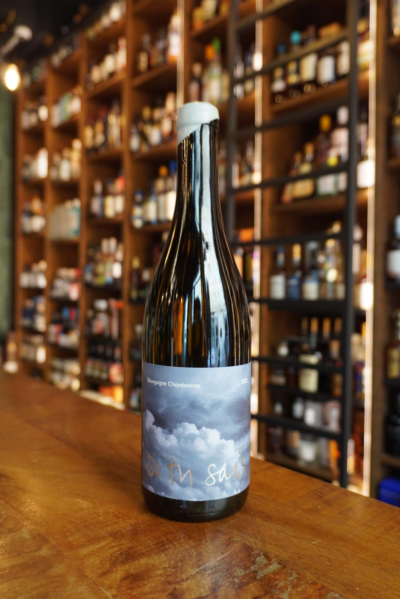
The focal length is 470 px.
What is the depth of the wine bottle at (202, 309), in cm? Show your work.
Edge pixels: (202, 101), (192, 521)
True size: about 32.0 cm
Apparent size = sqrt((202 - 192)^2 + (521 - 101)^2) = 420 px
Distance = focal length * true size / apparent size = 470 * 32.0 / 420 = 35.8 cm
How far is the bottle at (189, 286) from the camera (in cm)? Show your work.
Edge pixels: (197, 102), (197, 521)
True size: about 31.9 cm
Apparent size = 521 - 102 = 419 px
Distance = focal length * true size / apparent size = 470 * 31.9 / 419 = 35.8 cm
